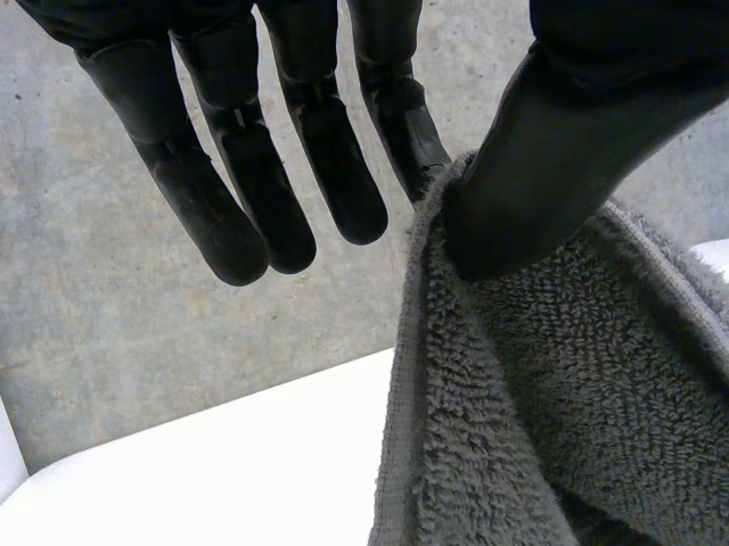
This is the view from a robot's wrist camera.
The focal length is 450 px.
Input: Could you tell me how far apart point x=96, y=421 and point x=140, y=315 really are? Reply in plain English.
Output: The distance from point x=96, y=421 to point x=140, y=315 is 15.4cm.
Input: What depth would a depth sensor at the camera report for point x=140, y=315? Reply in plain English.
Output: Judging by eye, point x=140, y=315 is 61.4cm from the camera.
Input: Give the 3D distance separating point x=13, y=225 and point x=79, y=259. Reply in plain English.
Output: The distance of point x=13, y=225 from point x=79, y=259 is about 8.7cm.
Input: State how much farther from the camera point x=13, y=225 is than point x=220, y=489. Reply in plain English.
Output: Seen from the camera, point x=13, y=225 lies further off than point x=220, y=489 by about 17.5cm.
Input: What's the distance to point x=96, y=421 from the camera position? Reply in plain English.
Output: The photo places point x=96, y=421 at a depth of 60.3cm.
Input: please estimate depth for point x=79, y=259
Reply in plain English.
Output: Along the camera's viewing axis, point x=79, y=259 is 59.1cm out.
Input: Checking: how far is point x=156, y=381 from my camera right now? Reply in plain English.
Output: Point x=156, y=381 has a depth from the camera of 62.2cm.
